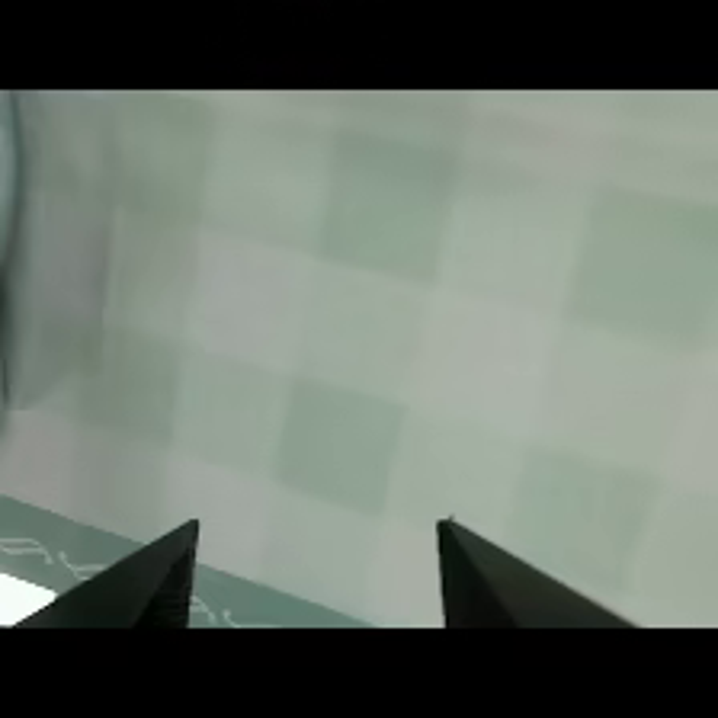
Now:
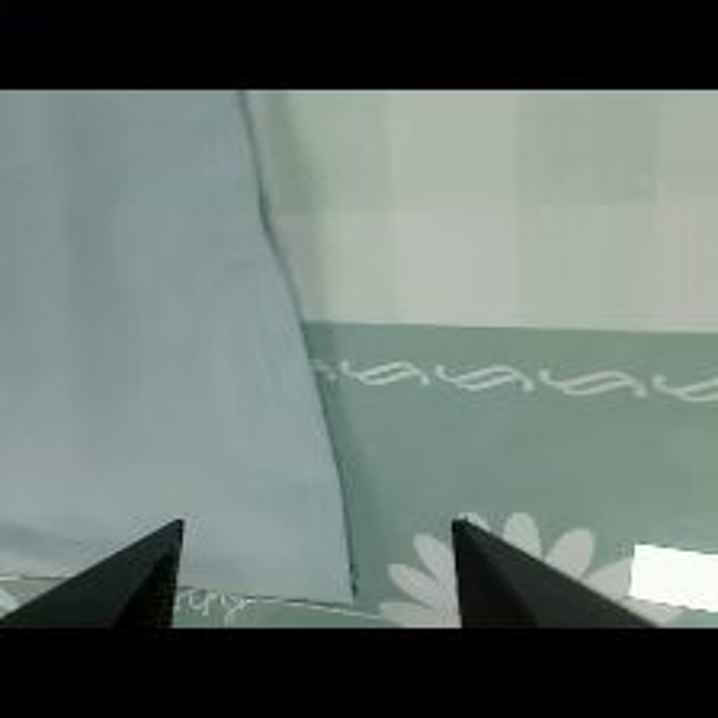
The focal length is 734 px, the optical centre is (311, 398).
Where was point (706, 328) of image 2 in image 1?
out of view
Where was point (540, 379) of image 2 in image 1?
out of view
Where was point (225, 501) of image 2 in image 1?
out of view
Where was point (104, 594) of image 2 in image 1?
on the gripper
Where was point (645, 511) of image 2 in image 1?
out of view
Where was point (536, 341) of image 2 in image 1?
out of view
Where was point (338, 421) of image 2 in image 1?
out of view
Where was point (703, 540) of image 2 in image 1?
out of view
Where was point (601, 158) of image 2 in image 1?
out of view
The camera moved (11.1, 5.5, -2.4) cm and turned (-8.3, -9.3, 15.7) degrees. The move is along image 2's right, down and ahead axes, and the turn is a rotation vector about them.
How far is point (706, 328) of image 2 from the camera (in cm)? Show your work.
Same point in image 1: out of view, so can't triangulate
Estimated depth ≈ 23.7 cm
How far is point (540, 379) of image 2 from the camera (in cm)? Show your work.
Same point in image 1: out of view, so can't triangulate
Estimated depth ≈ 26.1 cm
